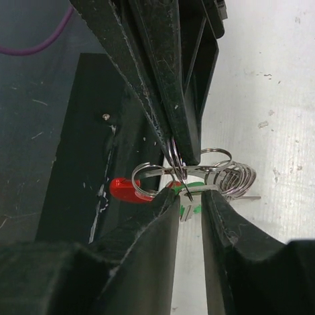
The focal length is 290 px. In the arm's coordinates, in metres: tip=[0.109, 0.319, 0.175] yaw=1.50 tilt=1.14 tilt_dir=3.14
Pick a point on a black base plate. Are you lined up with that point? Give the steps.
Black base plate: at (81, 126)
Spot straight below the gripper: (214, 218)
Gap right in the picture ~ -0.164 m
Gap up in the picture ~ 0.113 m
Picture right, in the arm's axes = (cos(yaw), sin(yaw)) = (cos(1.50), sin(1.50)) = (0.071, 0.997)
Picture up, in the arm's axes = (-sin(yaw), cos(yaw)) = (-0.997, 0.071)
Move = gap right * picture right + gap up * picture up = -0.164 * (0.071, 0.997) + 0.113 * (-0.997, 0.071) = (-0.124, -0.155) m
Target = tip + move = (0.109, 0.319) + (-0.124, -0.155) = (-0.015, 0.164) m
Length of the move = sqrt((-0.124)**2 + (-0.155)**2) = 0.198 m
Lined up (within 0.02 m)? 0.198 >= 0.02, so no
